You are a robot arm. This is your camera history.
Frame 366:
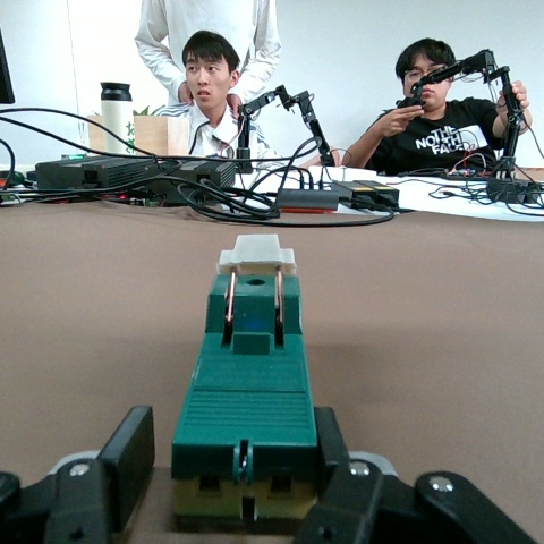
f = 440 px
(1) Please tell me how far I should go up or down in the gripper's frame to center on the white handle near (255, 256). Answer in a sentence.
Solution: The vertical component of the white handle near (255, 256)'s offset from the gripper axis, in the wrist image, is 6.8 centimeters up.
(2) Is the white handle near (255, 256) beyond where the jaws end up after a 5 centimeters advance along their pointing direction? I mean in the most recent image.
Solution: Yes.
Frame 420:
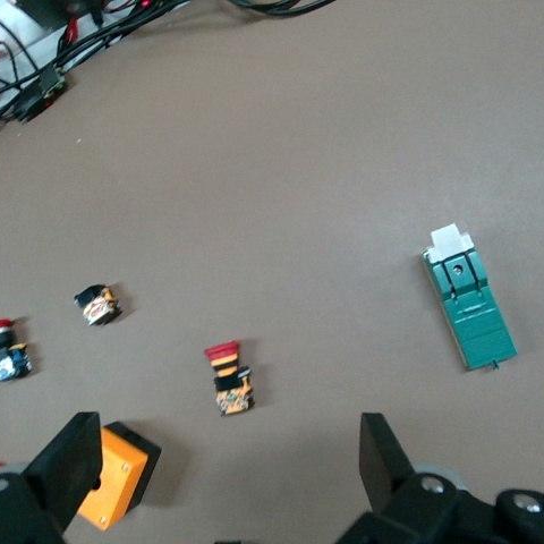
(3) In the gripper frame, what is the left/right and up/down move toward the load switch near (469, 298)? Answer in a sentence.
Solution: The gripper is lined up with the load switch near (469, 298) once it moves 19.6 centimeters to the right and 2.2 centimeters up.
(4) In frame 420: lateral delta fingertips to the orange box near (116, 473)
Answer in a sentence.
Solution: I need to move sideways to line up with the orange box near (116, 473), and the move is 14.9 centimeters to the left.
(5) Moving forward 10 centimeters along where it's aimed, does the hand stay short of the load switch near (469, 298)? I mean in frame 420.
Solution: Yes.
